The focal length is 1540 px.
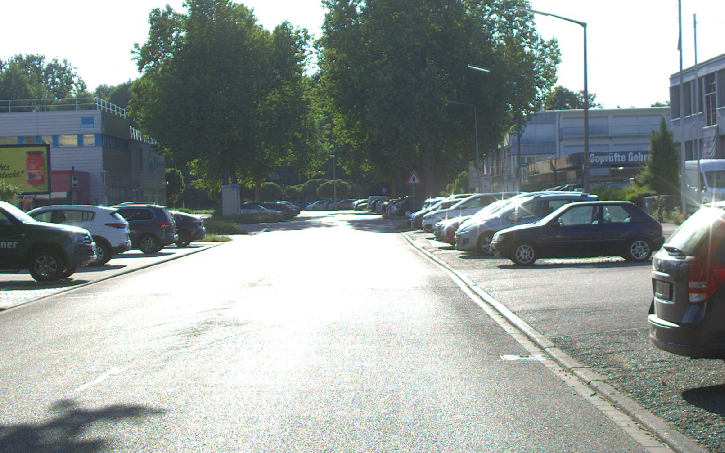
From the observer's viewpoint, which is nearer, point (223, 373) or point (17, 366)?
point (223, 373)

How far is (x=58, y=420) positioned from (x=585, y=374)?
529cm

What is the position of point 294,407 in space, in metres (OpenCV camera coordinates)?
(-0.53, 1.39, 11.97)

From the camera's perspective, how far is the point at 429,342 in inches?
711

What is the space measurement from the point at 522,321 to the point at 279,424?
9853 mm

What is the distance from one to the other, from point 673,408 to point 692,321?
2.18ft

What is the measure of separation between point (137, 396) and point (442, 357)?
462 cm

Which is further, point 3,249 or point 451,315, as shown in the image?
point 3,249

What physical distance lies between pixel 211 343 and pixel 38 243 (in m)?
16.4

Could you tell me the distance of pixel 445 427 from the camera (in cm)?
1095

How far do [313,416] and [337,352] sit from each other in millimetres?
5291

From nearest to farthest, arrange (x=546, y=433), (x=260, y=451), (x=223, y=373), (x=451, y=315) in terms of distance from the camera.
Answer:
1. (x=260, y=451)
2. (x=546, y=433)
3. (x=223, y=373)
4. (x=451, y=315)

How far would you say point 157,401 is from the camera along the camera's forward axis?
1228 cm

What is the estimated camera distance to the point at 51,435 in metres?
10.5

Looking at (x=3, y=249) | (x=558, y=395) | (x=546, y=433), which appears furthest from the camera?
(x=3, y=249)

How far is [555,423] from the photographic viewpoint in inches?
444

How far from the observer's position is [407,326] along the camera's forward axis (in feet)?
65.6

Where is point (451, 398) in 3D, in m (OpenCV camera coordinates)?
(0.73, 1.41, 12.68)

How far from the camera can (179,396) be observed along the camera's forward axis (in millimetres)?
12439

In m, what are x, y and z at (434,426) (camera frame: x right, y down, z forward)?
(0.52, 1.44, 11.21)

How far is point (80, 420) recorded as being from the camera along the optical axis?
1129 centimetres

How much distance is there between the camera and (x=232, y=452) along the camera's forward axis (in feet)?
31.7

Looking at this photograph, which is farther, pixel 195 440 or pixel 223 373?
pixel 223 373
